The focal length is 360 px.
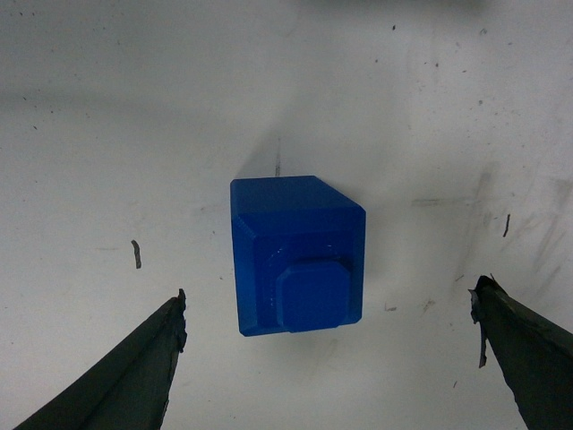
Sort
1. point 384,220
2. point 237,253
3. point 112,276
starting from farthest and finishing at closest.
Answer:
1. point 384,220
2. point 112,276
3. point 237,253

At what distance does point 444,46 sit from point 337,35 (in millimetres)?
56

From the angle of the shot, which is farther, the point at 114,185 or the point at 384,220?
the point at 384,220

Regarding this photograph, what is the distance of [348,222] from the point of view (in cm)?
14.3

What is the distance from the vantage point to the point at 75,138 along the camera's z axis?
15.3cm

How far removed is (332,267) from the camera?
0.115m

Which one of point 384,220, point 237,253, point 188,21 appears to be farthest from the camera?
point 384,220

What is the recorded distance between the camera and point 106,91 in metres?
0.150

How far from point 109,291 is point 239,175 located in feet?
0.282

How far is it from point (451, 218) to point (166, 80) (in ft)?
0.549

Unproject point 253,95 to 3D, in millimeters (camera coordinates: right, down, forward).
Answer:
(-15, -56, 162)

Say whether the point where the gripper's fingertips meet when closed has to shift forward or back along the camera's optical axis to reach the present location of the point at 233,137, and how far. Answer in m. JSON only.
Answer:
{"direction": "forward", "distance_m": 0.066}

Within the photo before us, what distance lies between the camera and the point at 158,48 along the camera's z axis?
0.491 feet

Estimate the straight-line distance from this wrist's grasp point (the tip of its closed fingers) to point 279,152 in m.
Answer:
0.092

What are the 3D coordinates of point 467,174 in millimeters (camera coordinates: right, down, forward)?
(102, -25, 200)

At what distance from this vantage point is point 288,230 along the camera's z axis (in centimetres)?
11.5

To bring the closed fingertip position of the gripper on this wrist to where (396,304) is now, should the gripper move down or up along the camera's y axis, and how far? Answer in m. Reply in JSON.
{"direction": "down", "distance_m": 0.029}

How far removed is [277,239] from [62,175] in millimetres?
108

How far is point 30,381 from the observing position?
180 mm

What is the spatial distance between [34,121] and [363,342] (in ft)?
0.675

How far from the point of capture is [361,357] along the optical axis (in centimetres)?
22.2

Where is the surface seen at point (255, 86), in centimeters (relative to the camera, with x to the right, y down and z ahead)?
(-1.4, -6.0, 16.1)

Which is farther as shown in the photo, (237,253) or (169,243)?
(169,243)

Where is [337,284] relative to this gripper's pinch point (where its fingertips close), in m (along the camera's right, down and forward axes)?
(0.009, -0.001, 0.017)

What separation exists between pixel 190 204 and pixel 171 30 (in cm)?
7.6

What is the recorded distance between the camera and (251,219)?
11.9 cm

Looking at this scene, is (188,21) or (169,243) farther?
(169,243)
